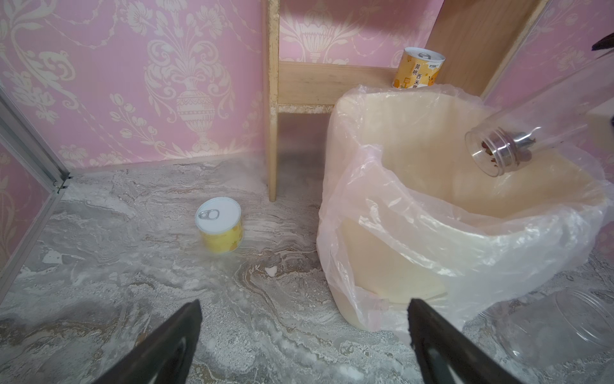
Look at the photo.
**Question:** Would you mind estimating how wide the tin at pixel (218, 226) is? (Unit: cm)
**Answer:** About 7.0 centimetres, judging by the image.

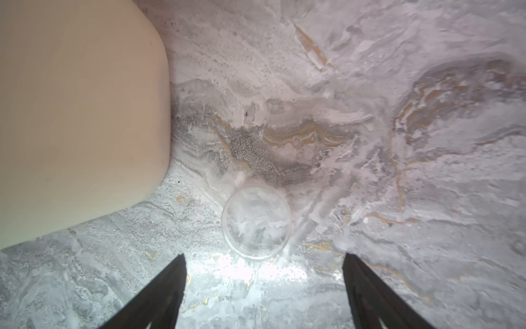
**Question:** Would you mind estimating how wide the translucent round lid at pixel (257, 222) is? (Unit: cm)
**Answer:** About 6.9 centimetres, judging by the image.

